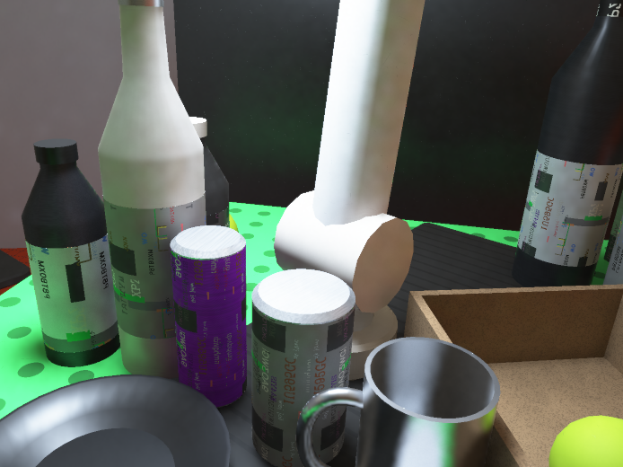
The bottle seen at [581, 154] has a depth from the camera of five hundred twenty-eight millimetres.
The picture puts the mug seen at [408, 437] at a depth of two hundred sixty-one millimetres.
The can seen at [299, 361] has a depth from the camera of three hundred twelve millimetres.
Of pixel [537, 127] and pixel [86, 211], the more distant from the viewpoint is pixel [537, 127].
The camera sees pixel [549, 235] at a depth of five hundred sixty-nine millimetres.
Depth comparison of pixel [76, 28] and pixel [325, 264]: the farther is pixel [76, 28].
